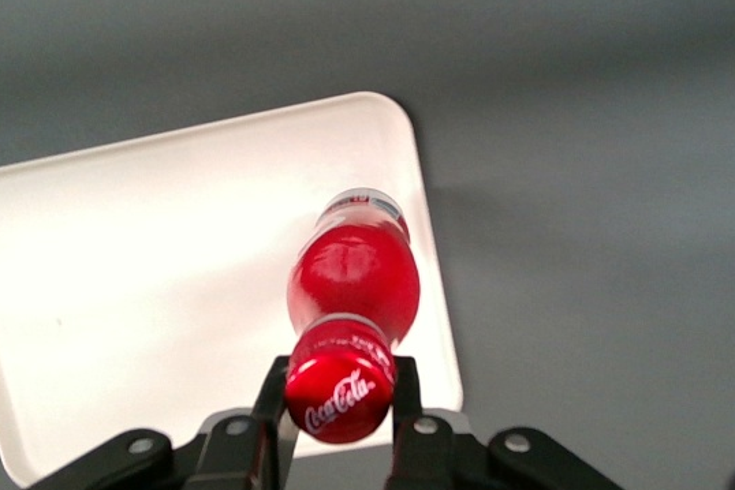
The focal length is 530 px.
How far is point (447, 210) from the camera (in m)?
0.393
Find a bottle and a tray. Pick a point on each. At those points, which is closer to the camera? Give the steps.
Bottle: at (354, 279), depth ~ 17.5 cm
Tray: at (120, 269), depth ~ 40.6 cm
Comparison: 17.5 < 40.6
Closer to the camera: bottle
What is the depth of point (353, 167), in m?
0.391
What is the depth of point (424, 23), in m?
0.380
